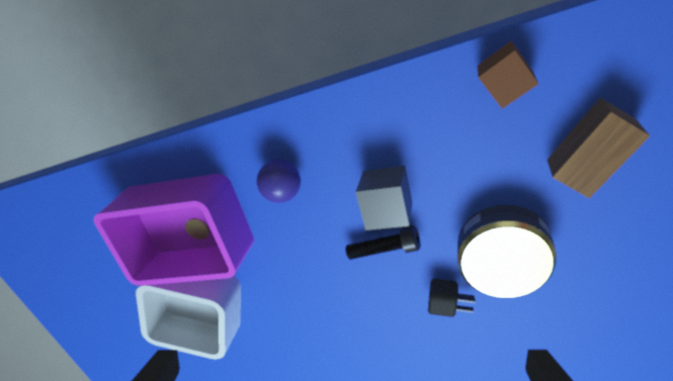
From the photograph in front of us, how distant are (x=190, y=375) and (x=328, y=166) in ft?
1.26

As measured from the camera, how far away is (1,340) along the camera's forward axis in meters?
1.81

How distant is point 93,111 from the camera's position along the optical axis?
123.6cm

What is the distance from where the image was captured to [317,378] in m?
0.61

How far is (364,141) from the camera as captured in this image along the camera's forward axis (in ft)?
1.43

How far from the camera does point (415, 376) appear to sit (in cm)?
57.0

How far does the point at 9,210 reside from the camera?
1.873 ft

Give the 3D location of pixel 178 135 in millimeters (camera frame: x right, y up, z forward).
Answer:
(-148, 51, 474)

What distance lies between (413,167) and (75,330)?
509 mm

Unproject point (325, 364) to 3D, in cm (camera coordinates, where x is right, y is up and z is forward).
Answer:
(-1.3, -21.1, 59.2)

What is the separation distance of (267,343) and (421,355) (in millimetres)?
185

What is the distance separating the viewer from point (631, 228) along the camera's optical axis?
1.383ft

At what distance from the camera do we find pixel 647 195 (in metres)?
0.40

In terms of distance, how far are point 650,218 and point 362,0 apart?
0.72 m
